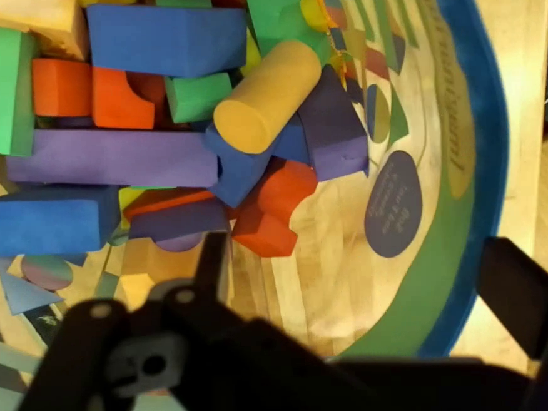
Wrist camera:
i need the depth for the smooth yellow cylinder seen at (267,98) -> 27.0 cm
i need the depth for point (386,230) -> 25.9 cm
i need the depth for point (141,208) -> 37.7 cm
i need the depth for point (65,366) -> 8.8 cm
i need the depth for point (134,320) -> 11.0 cm
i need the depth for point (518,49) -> 42.8 cm
